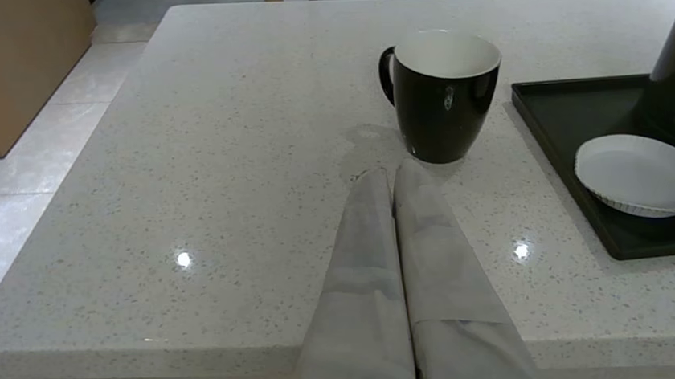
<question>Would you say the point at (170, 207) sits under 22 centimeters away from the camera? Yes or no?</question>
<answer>no</answer>
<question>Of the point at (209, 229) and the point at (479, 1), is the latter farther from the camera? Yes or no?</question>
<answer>yes</answer>
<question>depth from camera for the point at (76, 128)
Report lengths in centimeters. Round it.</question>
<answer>207</answer>
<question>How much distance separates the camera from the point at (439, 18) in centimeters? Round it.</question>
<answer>74</answer>
